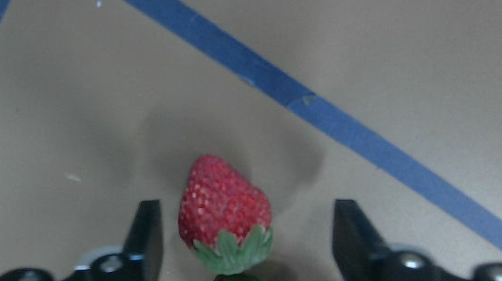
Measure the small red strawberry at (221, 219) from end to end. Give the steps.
Actual size: about 3.7 cm
Opposite edges: (186, 190), (267, 256)
Size in the image = sqrt((267 - 186)^2 + (256 - 190)^2) = 104 px
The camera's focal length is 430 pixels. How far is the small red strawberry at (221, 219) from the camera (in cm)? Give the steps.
Depth = focal length * actual size / size in the image = 430 * 3.7 / 104 = 15.3 cm
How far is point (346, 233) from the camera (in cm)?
13.7
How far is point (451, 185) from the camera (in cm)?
15.6
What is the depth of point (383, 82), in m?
0.139
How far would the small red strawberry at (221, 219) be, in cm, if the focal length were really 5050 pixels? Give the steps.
Depth = focal length * actual size / size in the image = 5050 * 3.7 / 104 = 179.7 cm
